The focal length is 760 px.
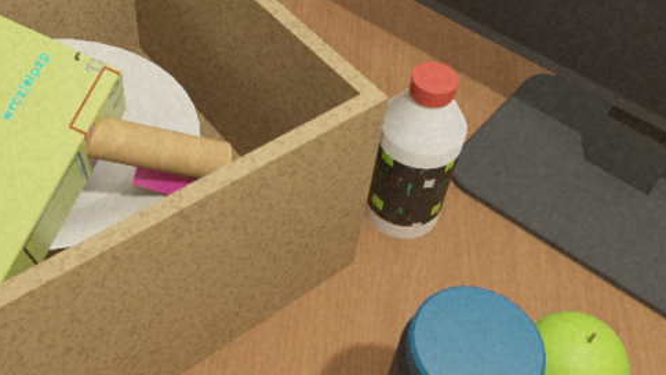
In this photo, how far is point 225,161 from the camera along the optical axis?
1.457ft

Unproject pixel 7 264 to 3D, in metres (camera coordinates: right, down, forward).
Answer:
(-0.159, 0.037, 0.366)

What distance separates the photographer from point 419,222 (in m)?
0.569

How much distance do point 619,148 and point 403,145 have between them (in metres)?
0.202

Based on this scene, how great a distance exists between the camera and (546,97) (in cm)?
68.0

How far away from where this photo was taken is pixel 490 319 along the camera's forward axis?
0.374 meters

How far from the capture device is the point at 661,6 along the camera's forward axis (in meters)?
0.507

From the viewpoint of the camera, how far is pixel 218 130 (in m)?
0.624

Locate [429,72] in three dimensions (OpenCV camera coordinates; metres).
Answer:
(0.062, -0.075, 0.496)

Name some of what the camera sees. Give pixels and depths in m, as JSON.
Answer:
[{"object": "monitor", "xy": [658, 14], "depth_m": 0.512}, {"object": "bottle", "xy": [417, 153], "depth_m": 0.508}]

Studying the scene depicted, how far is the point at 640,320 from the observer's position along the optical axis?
22.01 inches

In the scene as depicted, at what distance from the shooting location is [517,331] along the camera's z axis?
371mm
